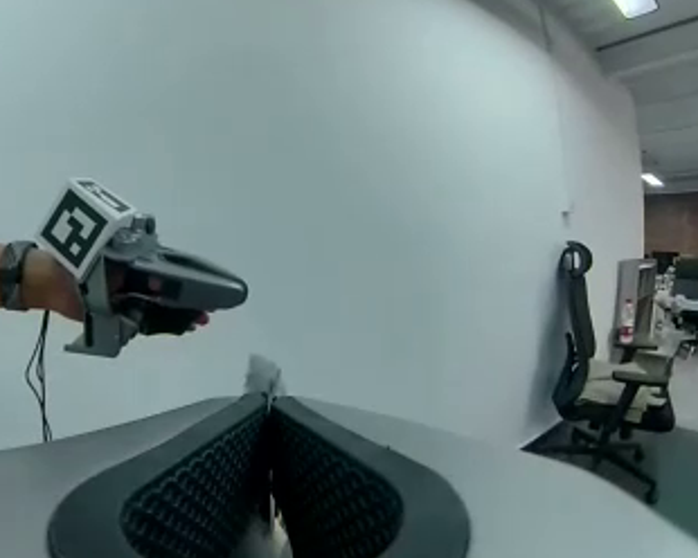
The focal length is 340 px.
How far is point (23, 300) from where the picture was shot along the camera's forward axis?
0.241 meters

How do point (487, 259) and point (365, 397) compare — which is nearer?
point (365, 397)

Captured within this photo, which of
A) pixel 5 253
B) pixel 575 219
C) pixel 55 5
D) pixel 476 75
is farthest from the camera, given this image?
pixel 575 219

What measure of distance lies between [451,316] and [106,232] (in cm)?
117.0

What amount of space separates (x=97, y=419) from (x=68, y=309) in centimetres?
58.2

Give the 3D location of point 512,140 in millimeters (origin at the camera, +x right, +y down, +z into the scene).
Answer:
(728, -571, 1380)

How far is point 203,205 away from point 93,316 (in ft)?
1.679

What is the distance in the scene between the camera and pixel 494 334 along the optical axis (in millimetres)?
1425

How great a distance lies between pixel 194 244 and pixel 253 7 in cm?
65.7

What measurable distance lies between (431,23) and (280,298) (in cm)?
112.4

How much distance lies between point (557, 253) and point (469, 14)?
120.9 cm

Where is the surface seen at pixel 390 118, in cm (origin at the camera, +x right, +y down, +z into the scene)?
(14.4, -49.2, 99.3)

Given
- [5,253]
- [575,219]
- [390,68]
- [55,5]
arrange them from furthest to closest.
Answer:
[575,219] → [390,68] → [55,5] → [5,253]

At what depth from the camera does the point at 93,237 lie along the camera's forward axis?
0.776ft

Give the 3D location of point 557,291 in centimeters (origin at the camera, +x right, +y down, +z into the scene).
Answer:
(109.0, 8.6, 173.0)

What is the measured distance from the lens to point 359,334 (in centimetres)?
101.8

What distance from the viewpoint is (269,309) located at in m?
0.842

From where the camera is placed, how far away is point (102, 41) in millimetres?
515

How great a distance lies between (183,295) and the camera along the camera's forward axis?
28.1 cm

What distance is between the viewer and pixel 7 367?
20.05 inches

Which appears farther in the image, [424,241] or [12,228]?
[424,241]

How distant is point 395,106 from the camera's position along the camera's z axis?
3.276 ft

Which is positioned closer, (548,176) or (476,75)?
(476,75)
